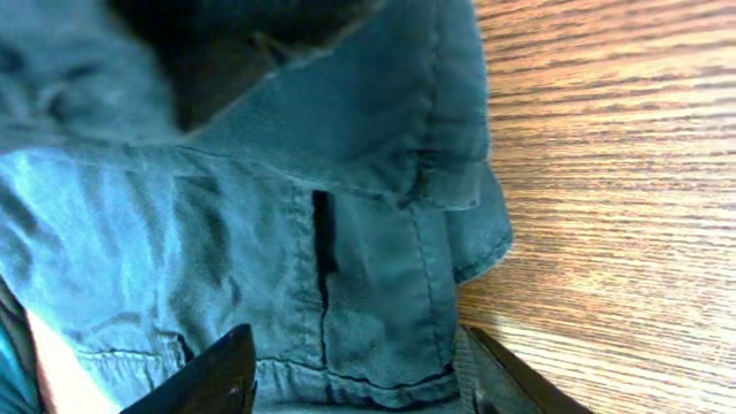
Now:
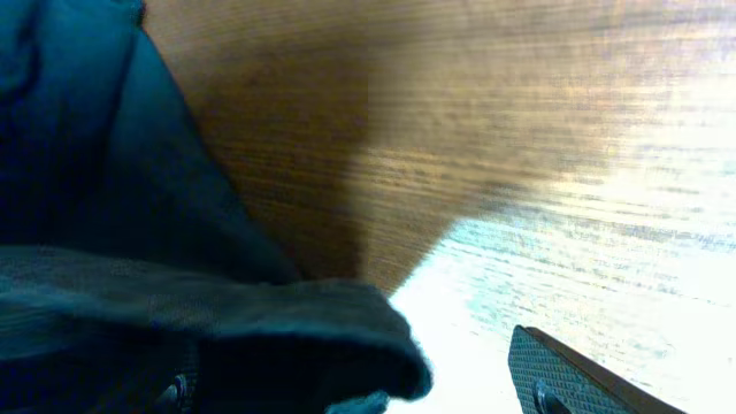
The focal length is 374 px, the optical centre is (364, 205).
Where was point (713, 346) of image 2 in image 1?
out of view
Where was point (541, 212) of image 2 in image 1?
out of view
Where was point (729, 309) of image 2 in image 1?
out of view
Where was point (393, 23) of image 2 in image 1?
out of view
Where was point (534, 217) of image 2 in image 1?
out of view
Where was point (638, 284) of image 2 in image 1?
out of view
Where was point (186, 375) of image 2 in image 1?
on the gripper
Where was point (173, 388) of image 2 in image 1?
on the gripper
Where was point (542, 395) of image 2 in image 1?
on the gripper
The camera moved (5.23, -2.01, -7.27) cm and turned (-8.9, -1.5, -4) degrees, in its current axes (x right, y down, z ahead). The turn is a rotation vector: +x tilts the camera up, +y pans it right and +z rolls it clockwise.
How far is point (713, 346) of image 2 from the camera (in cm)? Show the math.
Same point in image 1: out of view, so can't triangulate
Depth by eye ≈ 10.6 cm
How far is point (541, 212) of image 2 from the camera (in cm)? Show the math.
Same point in image 1: out of view, so can't triangulate
Depth by eye ≈ 12.2 cm
